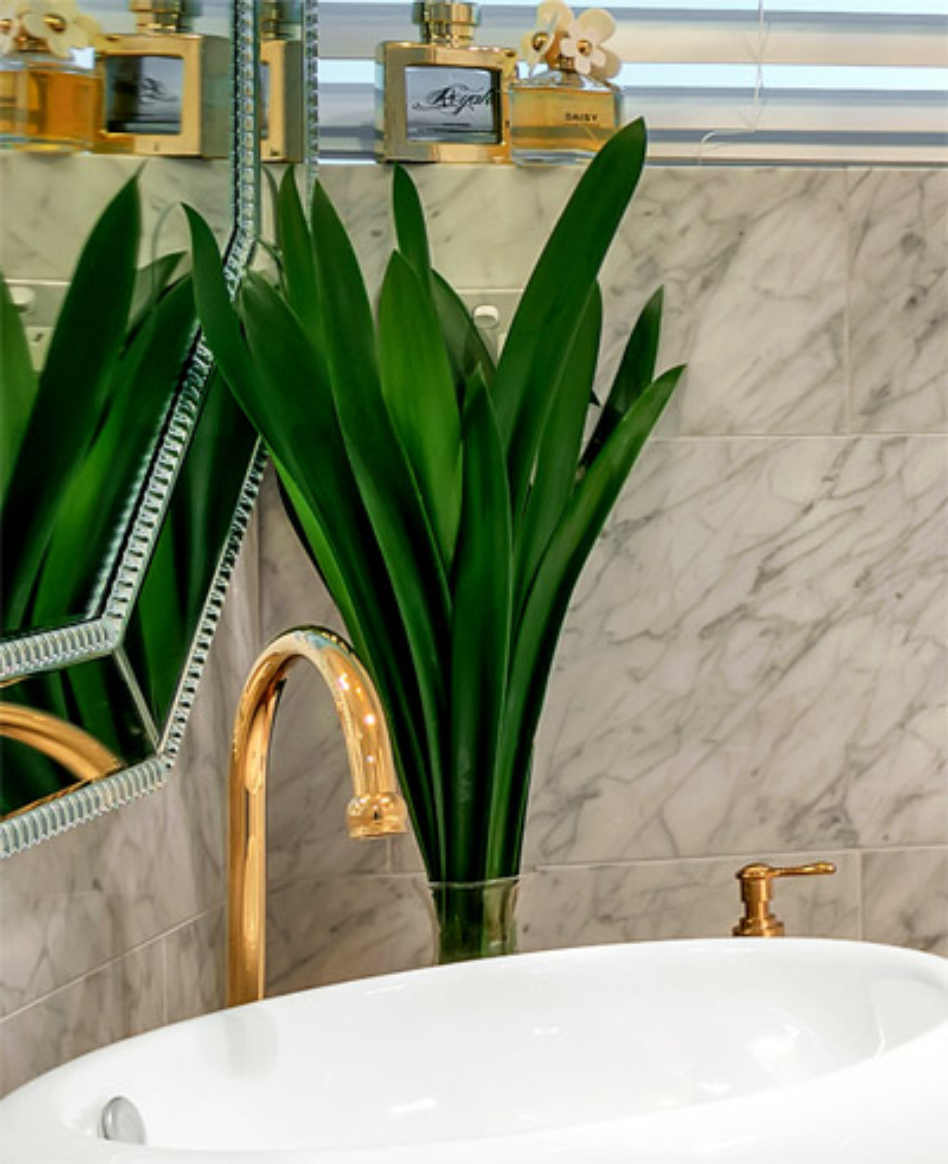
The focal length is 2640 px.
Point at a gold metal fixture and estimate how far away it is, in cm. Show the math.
Location: (252, 783)
Endpoints: (228, 1001), (342, 641)
Size in pixels = sqrt((342 - 228)^2 + (1001 - 641)^2) = 378 px
Real size ≈ 21.7 cm
Depth = focal length * real size / size in pixels = 2640 * 21.7 / 378 = 151.6 cm
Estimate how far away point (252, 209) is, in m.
1.78
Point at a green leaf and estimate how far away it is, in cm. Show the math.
Location: (382, 468)
Endpoints: (316, 183), (439, 814)
Size in pixels = sqrt((439 - 316)^2 + (814 - 183)^2) = 643 px
Real size ≈ 42.9 cm
Depth = focal length * real size / size in pixels = 2640 * 42.9 / 643 = 176.1 cm
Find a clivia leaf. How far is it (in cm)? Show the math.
Location: (560, 299)
Endpoints: (513, 503), (641, 119)
Size in pixels = sqrt((641 - 513)^2 + (503 - 119)^2) = 405 px
Real size ≈ 27.7 cm
Depth = focal length * real size / size in pixels = 2640 * 27.7 / 405 = 180.6 cm
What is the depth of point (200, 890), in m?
1.84
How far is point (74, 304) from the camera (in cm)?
147.5
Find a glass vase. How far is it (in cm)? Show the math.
Location: (472, 918)
Endpoints: (434, 937), (515, 899)
Size in pixels = sqrt((515 - 434)^2 + (937 - 899)^2) = 89 px
Real size ≈ 6.0 cm
Depth = focal length * real size / size in pixels = 2640 * 6.0 / 89 = 178.0 cm
